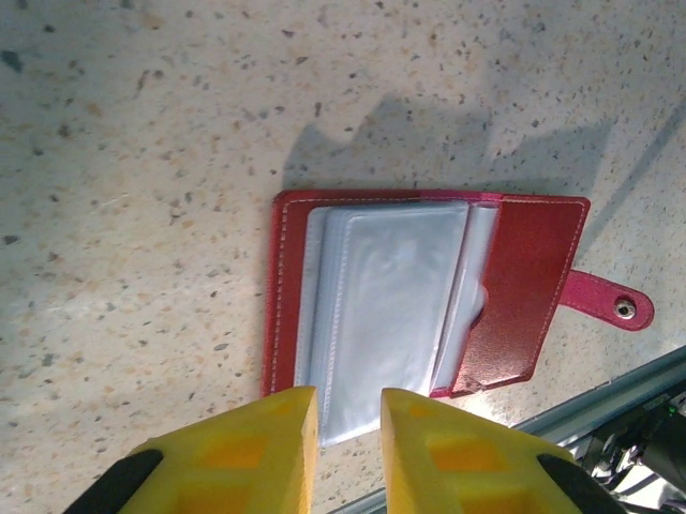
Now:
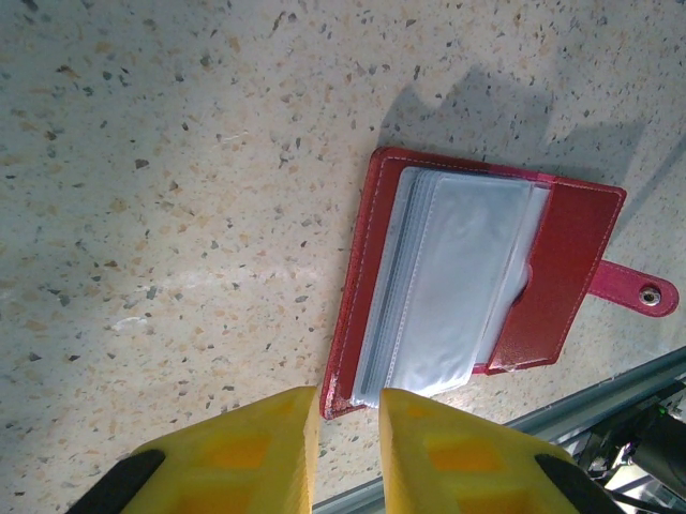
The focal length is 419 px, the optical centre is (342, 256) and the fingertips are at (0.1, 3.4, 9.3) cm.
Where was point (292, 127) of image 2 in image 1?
[178, 183]
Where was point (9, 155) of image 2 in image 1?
out of view
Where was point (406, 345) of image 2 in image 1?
[340, 384]
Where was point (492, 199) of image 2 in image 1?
[420, 230]
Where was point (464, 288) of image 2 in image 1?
[402, 320]
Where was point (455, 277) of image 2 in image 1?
[388, 312]
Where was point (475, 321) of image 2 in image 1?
[422, 350]
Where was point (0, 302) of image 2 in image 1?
out of view
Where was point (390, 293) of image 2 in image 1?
[315, 335]
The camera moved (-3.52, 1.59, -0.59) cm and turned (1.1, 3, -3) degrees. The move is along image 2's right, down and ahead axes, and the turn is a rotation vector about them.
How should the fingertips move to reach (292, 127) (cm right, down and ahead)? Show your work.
Match in image 1: (178, 183)
Lens distortion: small
With the camera's turn undone = (178, 183) rotated by (-1.1, -3, 3) degrees = (157, 181)
Shift in x = 157 - 292 = -135 px
Pixels from centre = 157 - 342 = -185 px
Depth = (focal length * move right - pixels from centre * move ahead) / shift = (419 * (-3.52) - (-185) * (-0.59)) / (-135) = (-1474.88 - 109.15) / (-135) = -1584.03 / (-135) = 11.7 cm
Right of the camera = (x - centre x) * depth / focal length = (292 - 342) * 11.7 / 419 = -1.4 cm
Down from the camera = (y - centre y) * depth / focal length = (127 - 256) * 11.7 / 419 = -3.6 cm
From the fingertips = (right, down, depth) - fingertips = (-1.4, -3.6, 11.7) - (0.1, 3.4, 9.3) = (-1.5, -7.0, 2.4) cm
Between the fingers? no
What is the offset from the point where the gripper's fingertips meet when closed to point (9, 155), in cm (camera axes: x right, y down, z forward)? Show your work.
Match in image 1: out of view, so can't triangulate
Depth by eye: about 8.6 cm
Right of the camera: about -7.0 cm
Down from the camera: about -2.1 cm
From the fingertips = (right, down, depth) - fingertips = (-7.0, -2.1, 8.6) - (0.1, 3.4, 9.3) = (-7.1, -5.5, -0.7) cm
Between the fingers? no
